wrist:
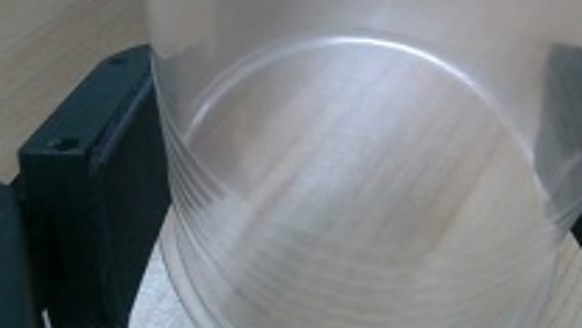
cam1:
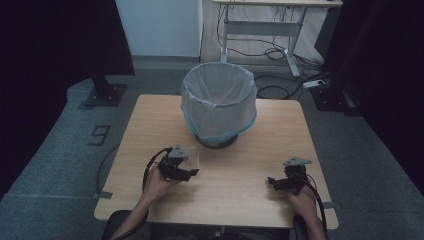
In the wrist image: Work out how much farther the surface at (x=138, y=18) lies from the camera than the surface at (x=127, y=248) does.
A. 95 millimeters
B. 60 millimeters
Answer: A
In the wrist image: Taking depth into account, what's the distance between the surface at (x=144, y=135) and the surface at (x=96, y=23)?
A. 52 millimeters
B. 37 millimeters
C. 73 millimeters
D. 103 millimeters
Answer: D
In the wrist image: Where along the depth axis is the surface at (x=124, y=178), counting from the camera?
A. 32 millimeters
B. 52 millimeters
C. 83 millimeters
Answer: C
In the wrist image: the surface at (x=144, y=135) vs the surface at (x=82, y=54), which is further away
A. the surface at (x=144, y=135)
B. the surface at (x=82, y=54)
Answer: B
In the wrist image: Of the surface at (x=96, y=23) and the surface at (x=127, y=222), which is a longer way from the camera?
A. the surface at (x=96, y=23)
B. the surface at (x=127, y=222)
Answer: A
